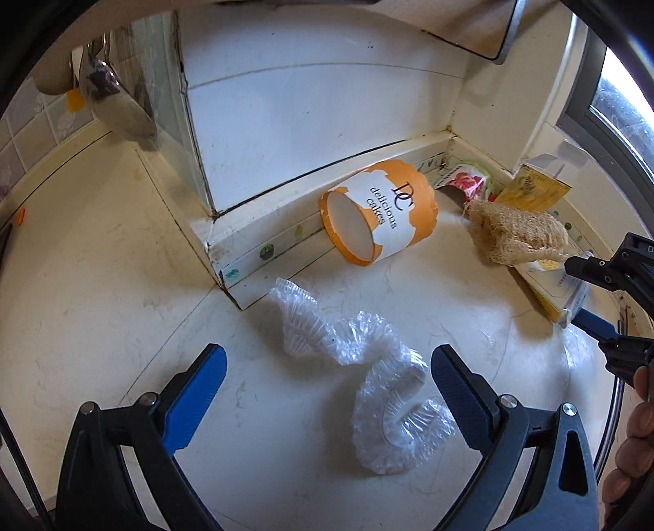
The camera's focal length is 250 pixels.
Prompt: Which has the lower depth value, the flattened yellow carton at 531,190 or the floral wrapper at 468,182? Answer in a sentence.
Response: Comparing the flattened yellow carton at 531,190 and the floral wrapper at 468,182, the smaller distance from the camera belongs to the flattened yellow carton.

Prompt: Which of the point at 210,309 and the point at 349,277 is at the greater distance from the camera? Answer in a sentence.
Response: Comparing the point at 349,277 and the point at 210,309, the more distant object is the point at 349,277.

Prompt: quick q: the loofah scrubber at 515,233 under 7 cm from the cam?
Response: Nope.

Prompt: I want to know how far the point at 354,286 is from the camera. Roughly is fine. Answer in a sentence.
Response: The distance from the camera to the point at 354,286 is 15 cm.

